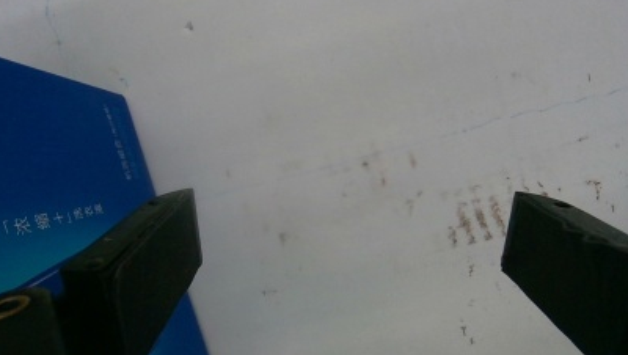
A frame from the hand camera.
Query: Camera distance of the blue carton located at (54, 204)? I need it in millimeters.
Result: 151 mm
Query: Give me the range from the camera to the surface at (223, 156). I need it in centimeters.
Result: 23.7 cm
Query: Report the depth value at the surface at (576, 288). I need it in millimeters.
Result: 70 mm
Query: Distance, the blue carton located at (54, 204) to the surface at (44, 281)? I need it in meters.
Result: 0.034 m
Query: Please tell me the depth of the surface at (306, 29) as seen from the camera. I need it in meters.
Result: 0.227 m
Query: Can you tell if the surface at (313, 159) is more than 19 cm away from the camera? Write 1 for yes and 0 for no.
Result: 1
